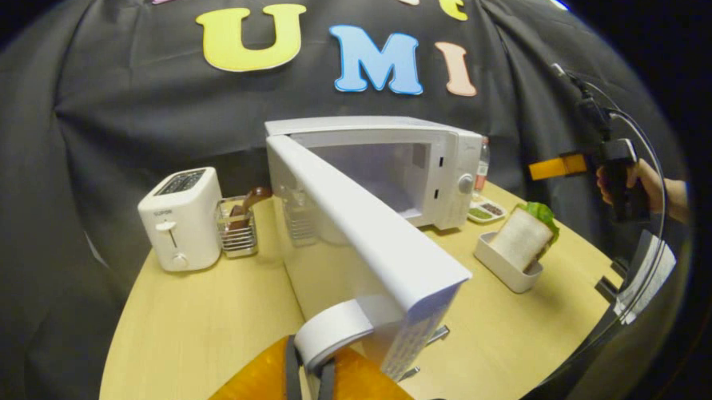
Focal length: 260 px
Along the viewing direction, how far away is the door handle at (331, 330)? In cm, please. About 10.7 centimeters
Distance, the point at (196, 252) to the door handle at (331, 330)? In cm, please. About 40.8 centimeters
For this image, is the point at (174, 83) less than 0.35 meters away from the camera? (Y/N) N
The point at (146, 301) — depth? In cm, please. About 30.3 centimeters
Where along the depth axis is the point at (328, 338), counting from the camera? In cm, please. About 10.3 centimeters
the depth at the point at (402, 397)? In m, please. About 0.072 meters
